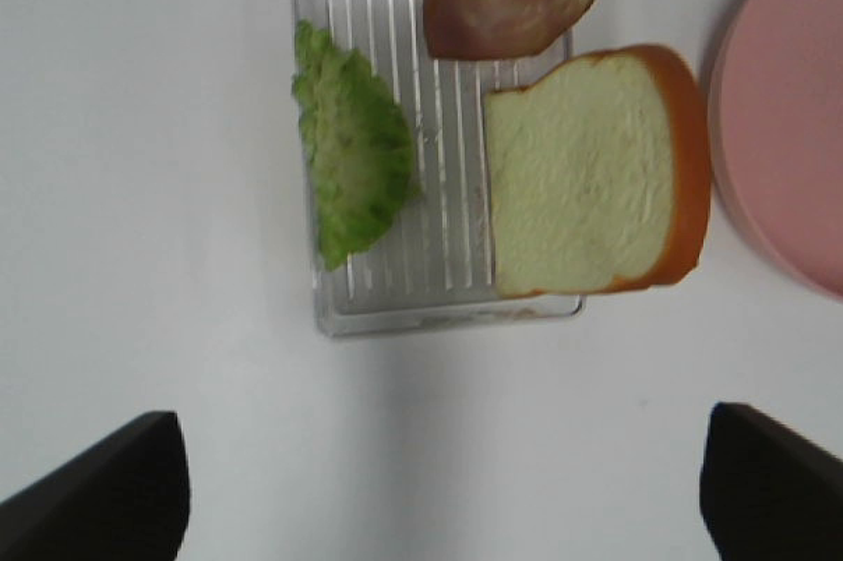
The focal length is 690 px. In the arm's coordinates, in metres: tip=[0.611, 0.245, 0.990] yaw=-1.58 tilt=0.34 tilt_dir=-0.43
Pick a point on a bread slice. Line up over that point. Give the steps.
Bread slice: at (600, 152)
Going straight down, the gripper lands at: (366, 306)
Gap right in the image ≈ 0.092 m
Gap up in the image ≈ 0.074 m
Image right, in the arm's axes = (cos(yaw), sin(yaw)) = (cos(-1.58), sin(-1.58)) = (-0.009, -1.000)
Image up, in the arm's axes = (-sin(yaw), cos(yaw)) = (1.000, -0.009)
Move = gap right × image right + gap up × image up = 0.092 × (-0.009, -1.000) + 0.074 × (1.000, -0.009) = (0.073, -0.093) m
Target = tip + move = (0.611, 0.245) + (0.073, -0.093) = (0.684, 0.152) m
Length of the move = √(0.073² + (-0.093)²) = 0.118 m
Lined up to begin with (within 0.02 m)? 0.118 ≥ 0.02, so no
